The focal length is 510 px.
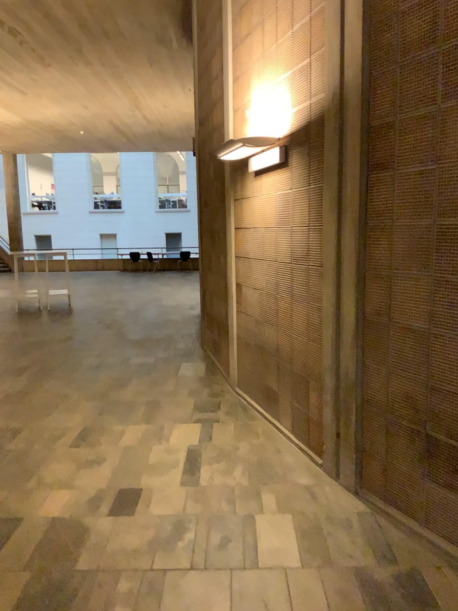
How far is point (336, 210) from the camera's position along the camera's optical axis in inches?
113

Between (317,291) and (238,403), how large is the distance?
1.76 m

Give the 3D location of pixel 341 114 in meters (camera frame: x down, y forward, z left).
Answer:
(-1.03, 2.76, -0.60)

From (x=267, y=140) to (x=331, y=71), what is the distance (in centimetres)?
68

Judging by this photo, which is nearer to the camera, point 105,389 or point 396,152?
point 396,152

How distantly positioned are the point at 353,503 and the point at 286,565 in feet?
2.19

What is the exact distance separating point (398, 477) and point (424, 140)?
66.2 inches

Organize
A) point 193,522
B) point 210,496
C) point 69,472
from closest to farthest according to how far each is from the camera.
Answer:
point 193,522 < point 210,496 < point 69,472

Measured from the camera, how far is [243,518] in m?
2.75

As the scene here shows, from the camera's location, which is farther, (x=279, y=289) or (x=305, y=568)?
(x=279, y=289)

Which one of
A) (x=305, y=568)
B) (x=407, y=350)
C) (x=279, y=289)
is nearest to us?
(x=305, y=568)

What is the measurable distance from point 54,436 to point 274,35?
3327mm

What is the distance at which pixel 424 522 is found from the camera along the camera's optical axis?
250cm

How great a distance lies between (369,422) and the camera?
9.23 ft

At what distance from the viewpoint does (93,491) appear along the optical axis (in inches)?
120

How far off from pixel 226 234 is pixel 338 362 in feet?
7.45

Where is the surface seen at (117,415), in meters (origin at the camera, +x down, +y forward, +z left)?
(0.94, 4.28, 0.95)

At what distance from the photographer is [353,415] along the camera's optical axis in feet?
9.56

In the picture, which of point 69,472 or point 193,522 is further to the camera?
point 69,472

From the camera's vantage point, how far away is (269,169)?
148 inches

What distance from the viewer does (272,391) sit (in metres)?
4.05

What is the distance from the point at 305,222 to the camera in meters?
3.28

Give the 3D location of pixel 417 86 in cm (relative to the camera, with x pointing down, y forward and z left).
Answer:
(-100, 234, -86)
